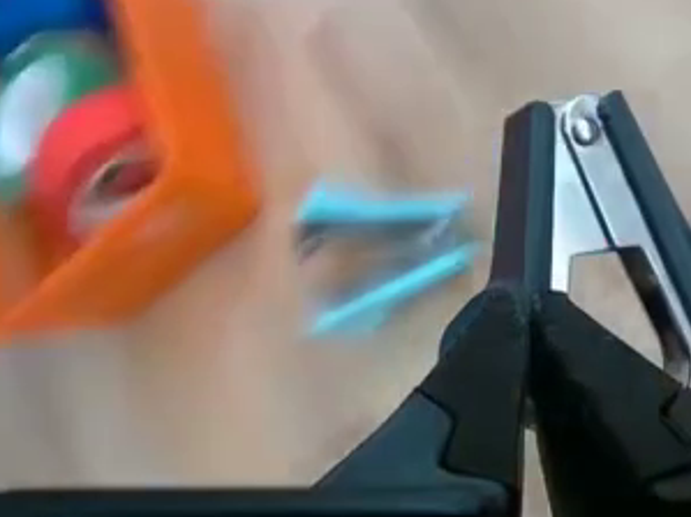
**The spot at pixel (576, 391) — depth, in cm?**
Looks like 7.7 cm.

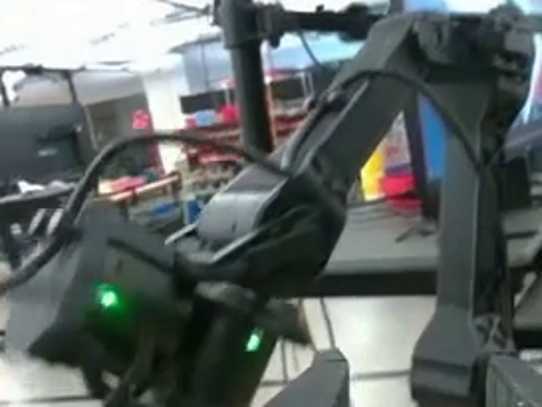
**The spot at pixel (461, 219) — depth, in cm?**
Looks like 49.1 cm.

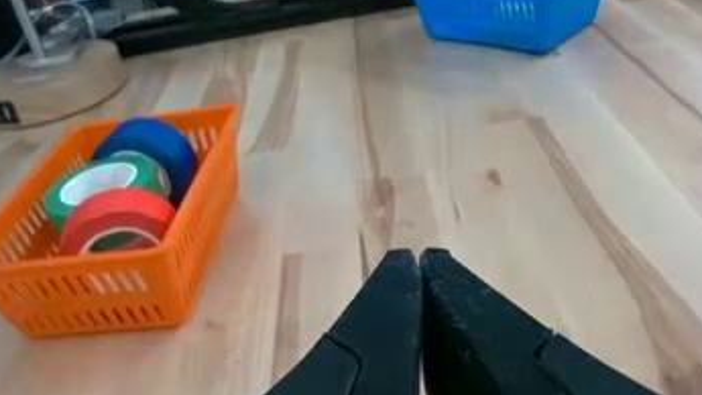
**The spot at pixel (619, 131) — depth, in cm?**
Looks like 41.5 cm.

